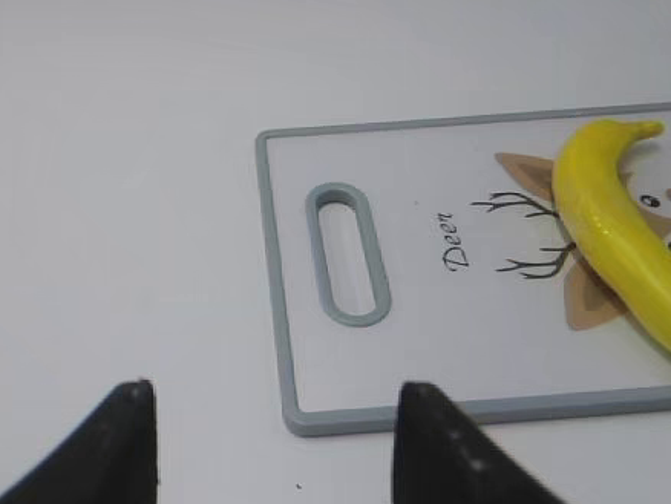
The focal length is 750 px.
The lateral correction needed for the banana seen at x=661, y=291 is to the right.
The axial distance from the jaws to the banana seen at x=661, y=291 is 24.5 centimetres.
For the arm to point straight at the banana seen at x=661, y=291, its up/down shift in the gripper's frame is 8.9 centimetres down.
